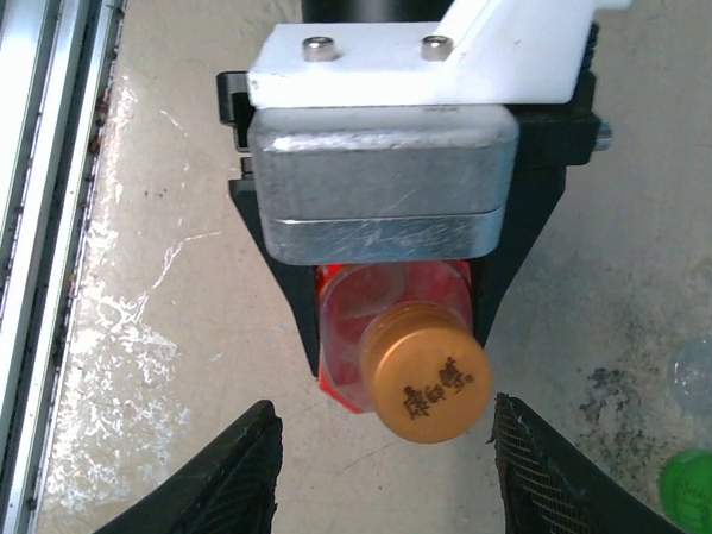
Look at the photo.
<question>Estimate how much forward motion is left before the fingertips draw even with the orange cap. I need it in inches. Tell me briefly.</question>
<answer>Approx. 0.5 in.</answer>
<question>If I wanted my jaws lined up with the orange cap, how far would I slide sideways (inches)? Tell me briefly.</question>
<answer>Probably 0.3 in right.</answer>
